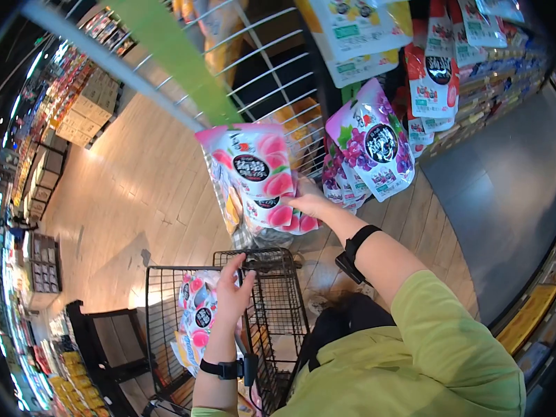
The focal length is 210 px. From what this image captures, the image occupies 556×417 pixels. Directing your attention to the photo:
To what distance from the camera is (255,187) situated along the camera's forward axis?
40.0cm

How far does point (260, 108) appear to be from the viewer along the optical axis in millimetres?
316

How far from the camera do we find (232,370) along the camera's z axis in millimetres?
309

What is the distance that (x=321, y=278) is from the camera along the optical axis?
1373mm

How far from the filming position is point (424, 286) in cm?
21.5

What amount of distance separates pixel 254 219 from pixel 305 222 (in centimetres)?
15.8

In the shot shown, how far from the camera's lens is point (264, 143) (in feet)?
0.987

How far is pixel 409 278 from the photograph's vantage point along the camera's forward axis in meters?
0.240

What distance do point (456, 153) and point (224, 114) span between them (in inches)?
68.44

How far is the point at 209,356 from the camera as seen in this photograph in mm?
310

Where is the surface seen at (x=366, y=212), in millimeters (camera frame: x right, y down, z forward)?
(595, 23, 1350)

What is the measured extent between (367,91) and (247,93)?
18.3 cm

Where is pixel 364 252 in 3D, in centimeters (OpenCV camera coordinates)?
(14.1, 7.2, 32.1)

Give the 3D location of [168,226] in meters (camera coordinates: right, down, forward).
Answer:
(-1.055, 0.168, 1.857)

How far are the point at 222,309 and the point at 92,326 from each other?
74.33 inches

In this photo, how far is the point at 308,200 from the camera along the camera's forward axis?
1.373 ft
